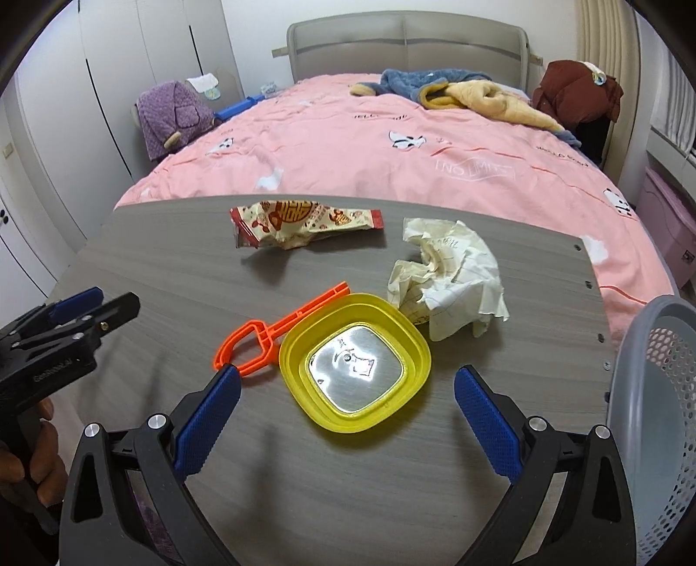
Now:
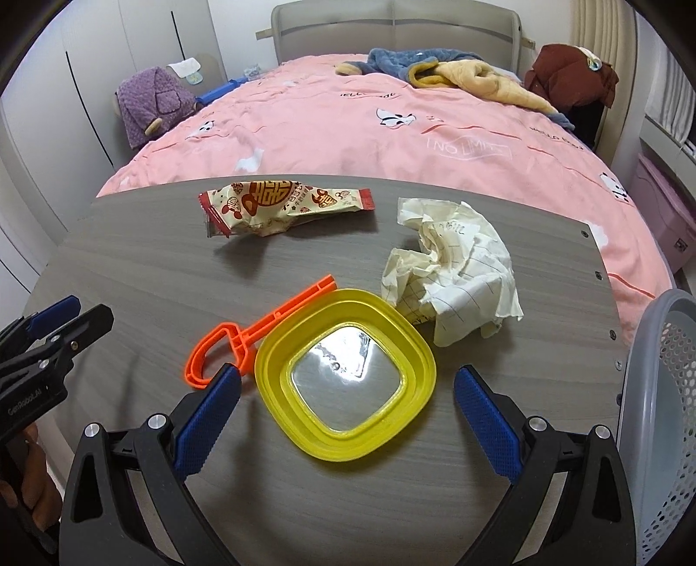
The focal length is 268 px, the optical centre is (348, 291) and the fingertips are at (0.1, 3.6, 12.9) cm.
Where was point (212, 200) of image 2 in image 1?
[243, 215]
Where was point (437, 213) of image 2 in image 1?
[437, 231]
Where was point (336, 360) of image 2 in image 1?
[348, 354]
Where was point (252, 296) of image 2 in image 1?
[275, 300]
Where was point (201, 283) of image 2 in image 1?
[229, 288]
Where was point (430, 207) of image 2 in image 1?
[431, 226]
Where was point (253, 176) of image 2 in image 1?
[275, 195]
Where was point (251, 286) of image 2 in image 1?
[274, 292]
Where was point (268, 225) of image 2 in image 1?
[290, 239]
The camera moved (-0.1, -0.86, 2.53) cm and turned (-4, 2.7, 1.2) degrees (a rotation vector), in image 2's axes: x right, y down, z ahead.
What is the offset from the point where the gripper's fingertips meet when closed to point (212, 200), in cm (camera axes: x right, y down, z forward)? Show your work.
Same point in image 1: (243, 215)
Lens distortion: too large to triangulate
Depth ≈ 14.8 cm
Right of the camera ≈ -8.7 cm
Down from the camera ≈ -5.8 cm
Offset = (right, down, depth) − fingertips = (-8.7, -5.8, 14.8) − (0.1, 3.6, 12.9) = (-8.8, -9.4, 1.9) cm
Between the fingers? no
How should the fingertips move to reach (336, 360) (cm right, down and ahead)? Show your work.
Same point in image 1: (348, 354)
Lens distortion: small
Without the rotation = (348, 354) rotated by (4, -2.7, -1.2) degrees = (337, 335)
Disparity in y = 335 − 360 = -25 px
Pixels from centre = 335 − 291 = 44 px
Depth = (focal length × move down − pixels from centre × move ahead) ÷ disparity = (268 × (-0.86) − 44 × 2.53) ÷ (-25) = (-230.48 − 111.32) ÷ (-25) = -341.8 ÷ (-25) = 13.7 cm
Right of the camera = (x − centre x) × depth ÷ focal length = (336 − 348) × 13.7 ÷ 268 = -0.6 cm
Down from the camera = (y − centre y) × depth ÷ focal length = (360 − 291) × 13.7 ÷ 268 = 3.5 cm
Offset = (right, down, depth) − fingertips = (-0.6, 3.5, 13.7) − (0.1, 3.6, 12.9) = (-0.7, -0.1, 0.8) cm
Between the fingers? maybe
